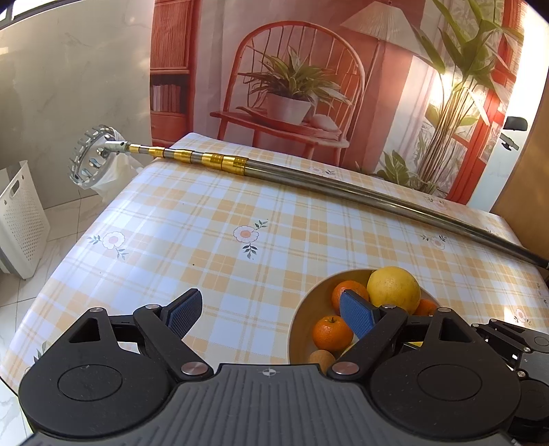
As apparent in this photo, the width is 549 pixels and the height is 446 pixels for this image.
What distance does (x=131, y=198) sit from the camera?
0.323 m

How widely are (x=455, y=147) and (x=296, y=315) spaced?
0.756m

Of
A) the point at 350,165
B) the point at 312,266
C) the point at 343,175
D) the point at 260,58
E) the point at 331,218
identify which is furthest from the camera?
the point at 350,165

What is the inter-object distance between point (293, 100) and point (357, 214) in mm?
474

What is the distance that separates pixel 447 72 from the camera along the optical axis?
487mm

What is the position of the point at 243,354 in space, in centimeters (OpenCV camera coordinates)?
(-2.3, 10.4, 19.6)

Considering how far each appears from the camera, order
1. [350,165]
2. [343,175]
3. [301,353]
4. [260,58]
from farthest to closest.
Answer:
[350,165]
[260,58]
[343,175]
[301,353]

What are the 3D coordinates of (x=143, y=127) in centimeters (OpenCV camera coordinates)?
(-58.0, -46.8, 99.9)

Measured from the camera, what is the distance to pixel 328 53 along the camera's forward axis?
1.856 feet

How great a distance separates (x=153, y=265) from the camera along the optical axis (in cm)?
24.9

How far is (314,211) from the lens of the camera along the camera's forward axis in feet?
1.186

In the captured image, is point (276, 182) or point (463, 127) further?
point (463, 127)

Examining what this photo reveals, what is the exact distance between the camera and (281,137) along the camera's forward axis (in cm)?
76.5

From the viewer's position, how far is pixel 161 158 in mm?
418

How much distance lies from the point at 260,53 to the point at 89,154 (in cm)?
52.6

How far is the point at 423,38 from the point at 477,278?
619 mm

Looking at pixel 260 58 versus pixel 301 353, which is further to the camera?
pixel 260 58

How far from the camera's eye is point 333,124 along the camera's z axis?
2.294 ft

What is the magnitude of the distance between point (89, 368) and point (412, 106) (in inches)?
31.94

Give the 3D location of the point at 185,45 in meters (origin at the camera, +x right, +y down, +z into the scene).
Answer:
(-0.267, -0.575, 0.614)

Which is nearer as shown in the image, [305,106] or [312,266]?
[312,266]

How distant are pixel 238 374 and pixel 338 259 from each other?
25.5cm

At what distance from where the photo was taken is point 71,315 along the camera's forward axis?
18.1cm
